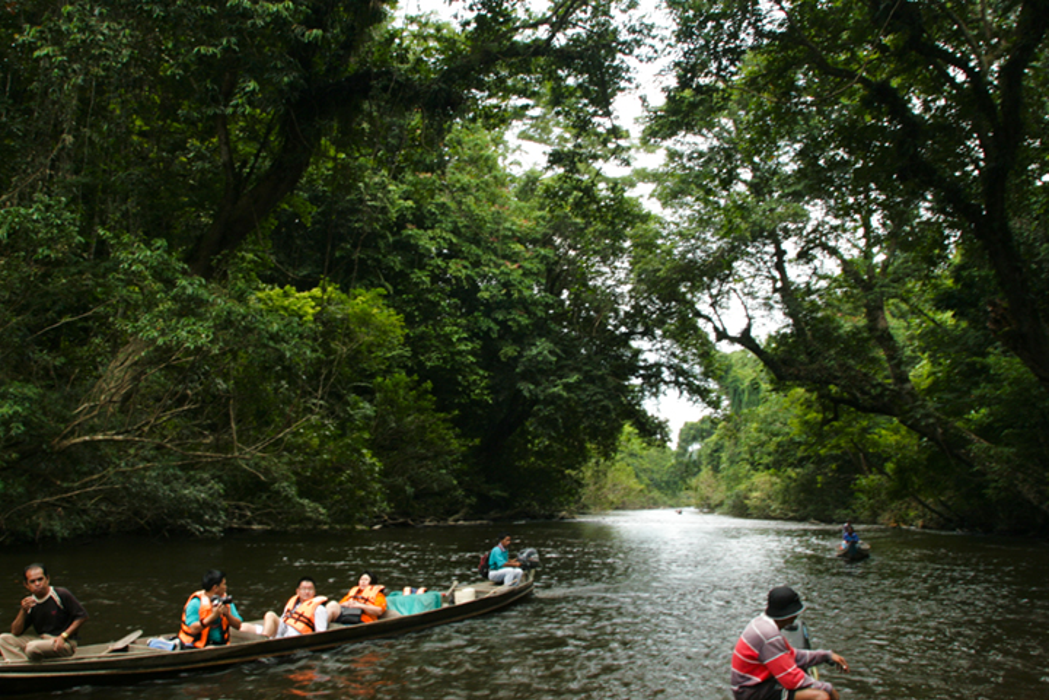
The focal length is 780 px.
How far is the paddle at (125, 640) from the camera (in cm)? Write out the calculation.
Endpoints: (106, 652), (142, 631)
True size ~ 43.8 cm
Apparent size = sqrt((142 - 106)**2 + (652 - 631)**2) = 42 px
Distance from the camera = focal length * true size / apparent size = 780 * 43.8 / 42 = 813.4 cm
